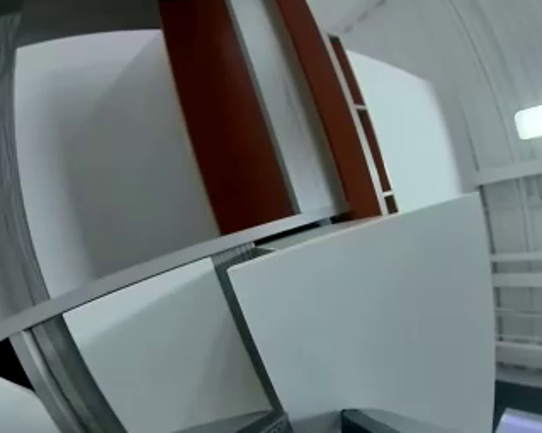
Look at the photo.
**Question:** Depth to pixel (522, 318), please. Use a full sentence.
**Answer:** Relative to the camera, pixel (522, 318) sits at a depth of 149.6 cm.

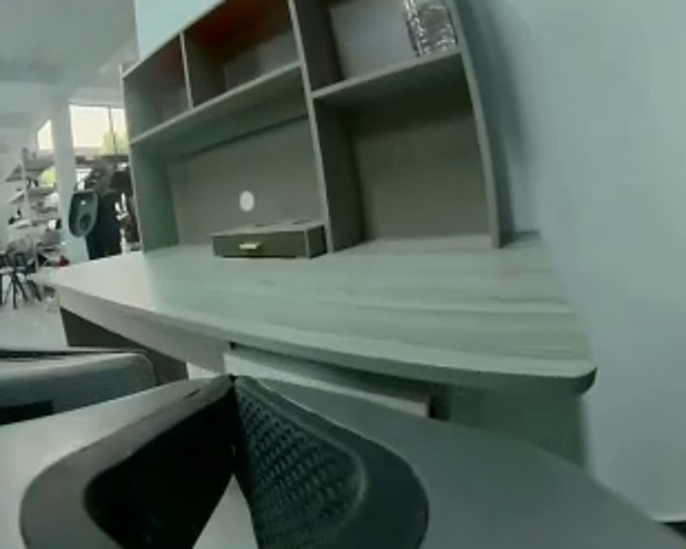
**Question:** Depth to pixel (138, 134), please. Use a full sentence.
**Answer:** Relative to the camera, pixel (138, 134) sits at a depth of 79.3 cm.

